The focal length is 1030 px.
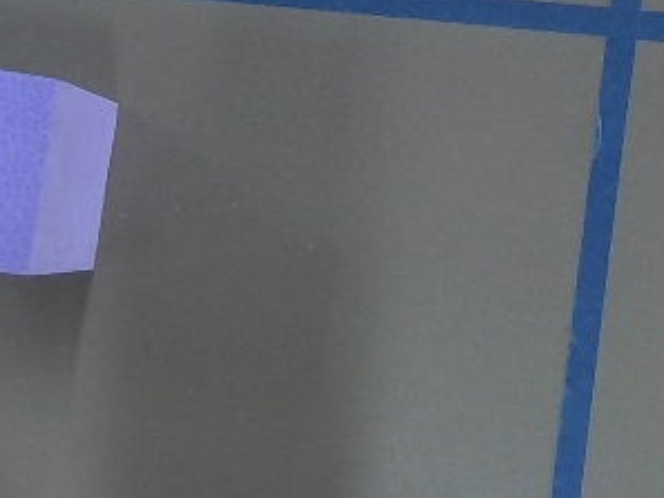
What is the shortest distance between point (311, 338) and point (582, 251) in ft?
0.323

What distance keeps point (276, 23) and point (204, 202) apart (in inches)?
2.69

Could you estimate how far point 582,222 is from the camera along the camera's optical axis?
356 millimetres

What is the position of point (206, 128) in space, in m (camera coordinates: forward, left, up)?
(0.366, 0.045, 0.043)

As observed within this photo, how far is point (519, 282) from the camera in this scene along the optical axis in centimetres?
35.8

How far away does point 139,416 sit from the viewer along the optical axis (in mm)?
371

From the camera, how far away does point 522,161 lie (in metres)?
0.357

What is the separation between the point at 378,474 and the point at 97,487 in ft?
0.333

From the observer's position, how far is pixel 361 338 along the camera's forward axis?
1.193 feet

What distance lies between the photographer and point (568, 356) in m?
0.358

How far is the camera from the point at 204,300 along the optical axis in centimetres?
36.8

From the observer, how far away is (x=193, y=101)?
366 mm

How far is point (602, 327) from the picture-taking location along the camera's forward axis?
14.04 inches

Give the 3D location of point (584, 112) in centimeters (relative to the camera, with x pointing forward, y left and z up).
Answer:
(35.5, -8.7, 4.7)

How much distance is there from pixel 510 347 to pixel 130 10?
0.180 m

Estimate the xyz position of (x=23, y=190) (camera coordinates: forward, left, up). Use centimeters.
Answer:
(31.0, 9.3, 1.8)

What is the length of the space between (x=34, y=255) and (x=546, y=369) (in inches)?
6.90

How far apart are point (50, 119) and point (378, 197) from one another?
11.6 centimetres
